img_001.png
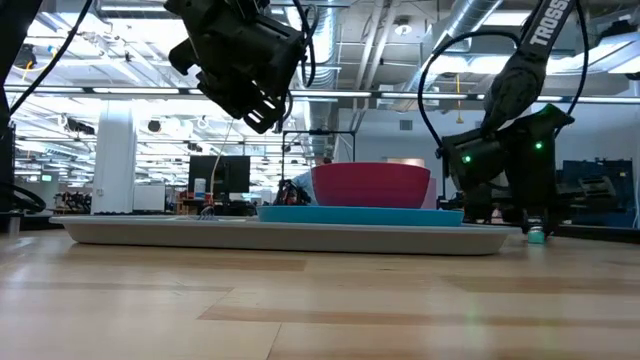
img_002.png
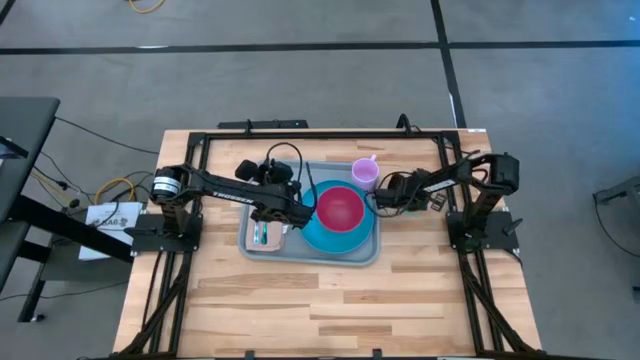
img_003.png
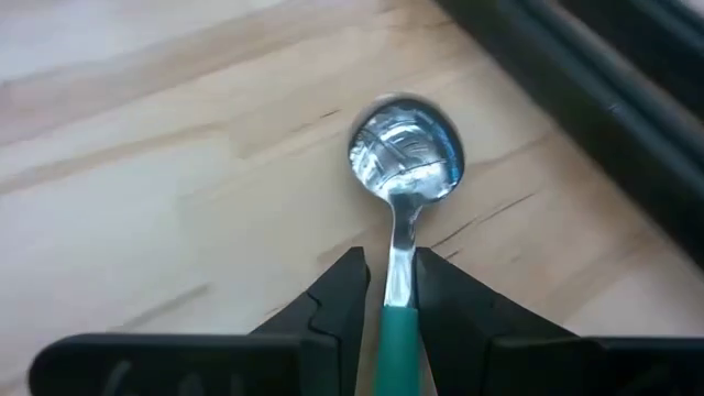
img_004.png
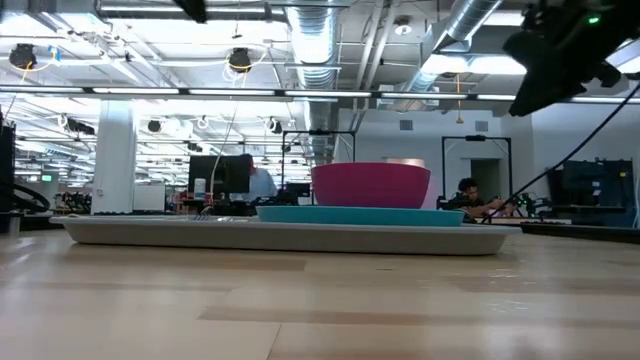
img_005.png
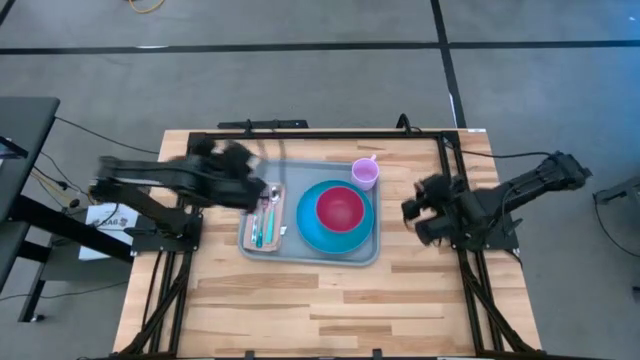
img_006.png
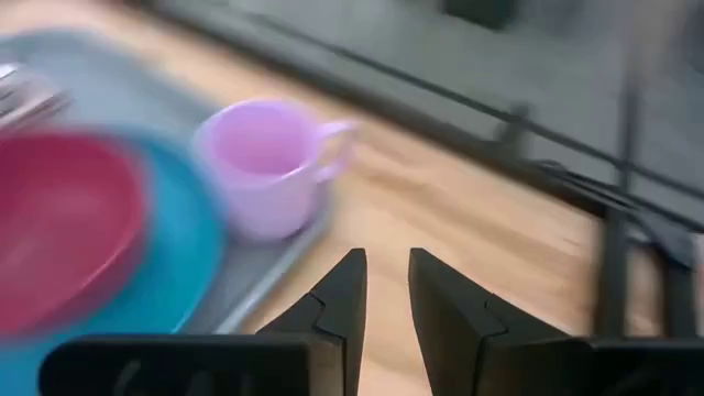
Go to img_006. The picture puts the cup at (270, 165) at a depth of 12.4 in.
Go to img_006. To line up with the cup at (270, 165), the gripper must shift left.
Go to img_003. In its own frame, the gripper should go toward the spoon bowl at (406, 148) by 0.2 in to the right and 1.3 in up.
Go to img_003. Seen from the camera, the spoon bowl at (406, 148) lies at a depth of 4.2 in.
